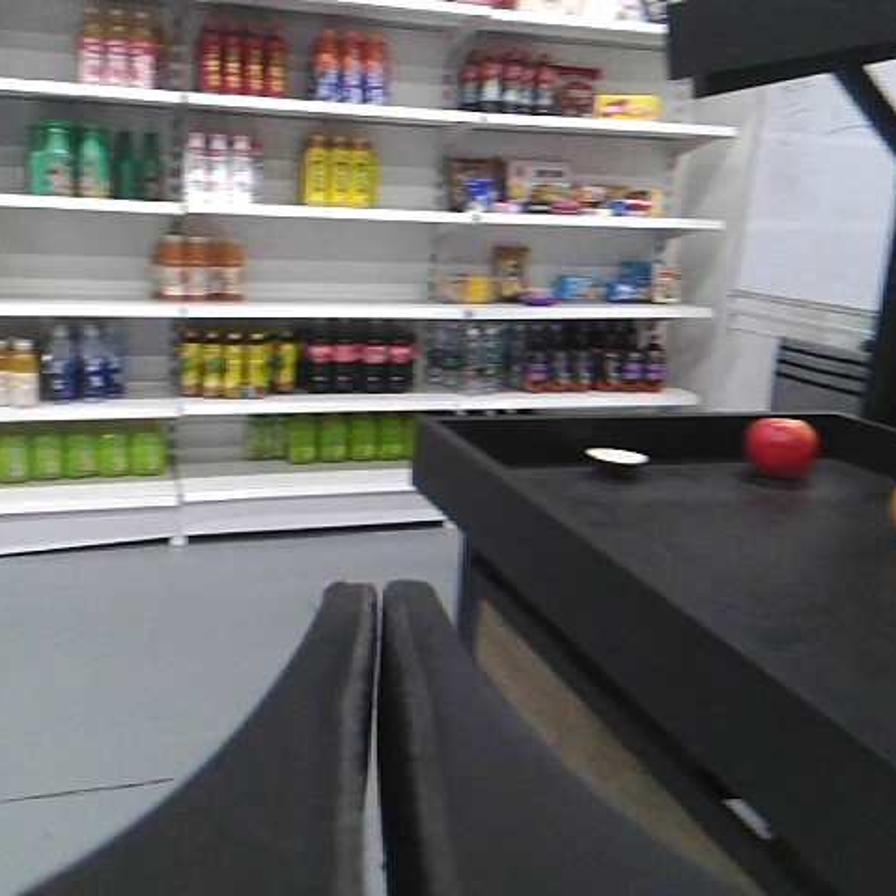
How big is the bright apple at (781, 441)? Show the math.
Physical size ~ 8.1 cm
Opposite edges: (781, 419), (781, 476)
Size in pixels = 476 - 419 = 57 px
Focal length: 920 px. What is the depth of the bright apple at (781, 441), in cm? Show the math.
Distance = focal length * physical size / size in pixels = 920 * 8.1 / 57 = 130.7 cm
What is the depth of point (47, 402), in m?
2.65
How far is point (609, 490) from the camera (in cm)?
121.9
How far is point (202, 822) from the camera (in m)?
0.07
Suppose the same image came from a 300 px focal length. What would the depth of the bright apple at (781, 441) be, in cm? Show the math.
Distance = focal length * physical size / size in pixels = 300 * 8.1 / 57 = 42.6 cm
